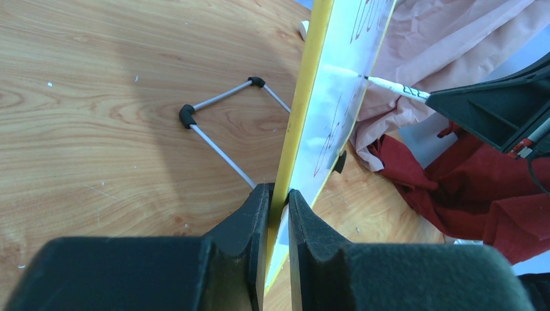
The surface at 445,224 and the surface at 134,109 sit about 57 centimeters from each other.
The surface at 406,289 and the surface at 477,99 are 29 centimeters apart.
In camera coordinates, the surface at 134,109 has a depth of 23 centimeters.
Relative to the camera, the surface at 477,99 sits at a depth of 26 centimeters.
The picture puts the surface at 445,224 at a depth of 54 centimeters.
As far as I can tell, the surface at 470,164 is 54 centimeters from the camera.
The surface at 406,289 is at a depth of 3 centimeters.
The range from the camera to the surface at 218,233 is 8 centimeters.
